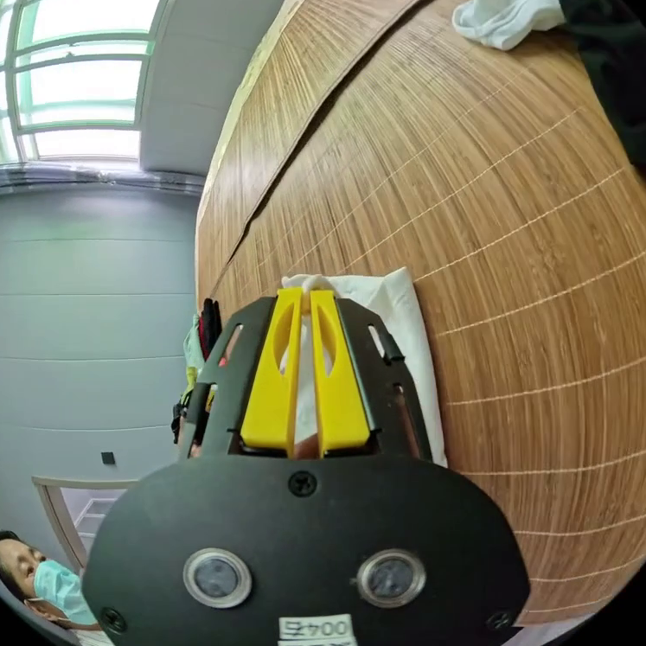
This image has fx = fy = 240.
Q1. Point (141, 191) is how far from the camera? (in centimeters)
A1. 175.6 cm

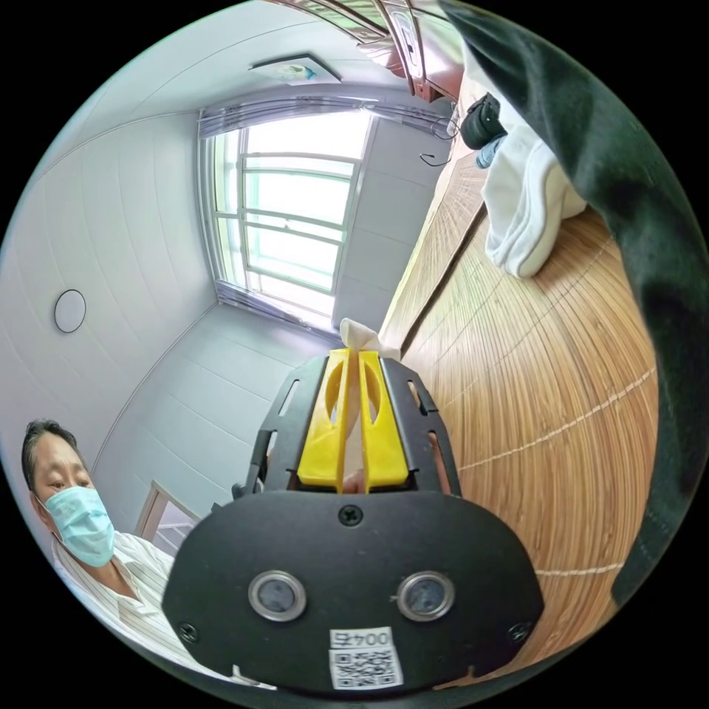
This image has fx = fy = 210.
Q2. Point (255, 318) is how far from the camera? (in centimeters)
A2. 279.7 cm

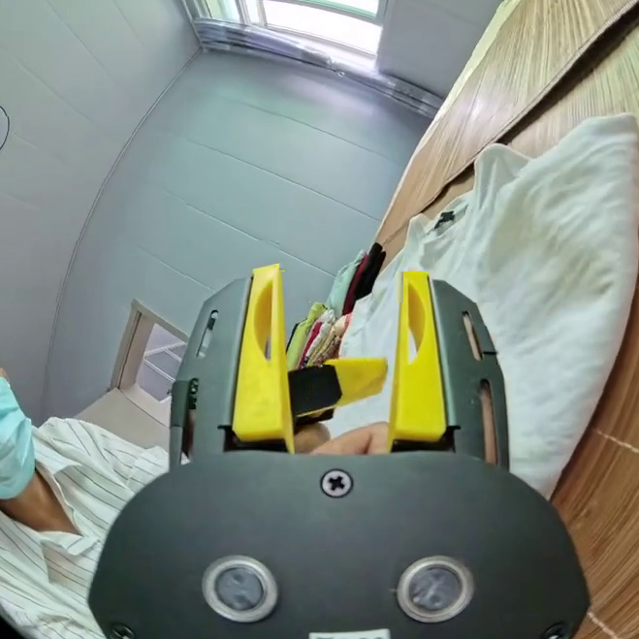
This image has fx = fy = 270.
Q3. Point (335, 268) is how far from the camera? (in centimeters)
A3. 203.3 cm

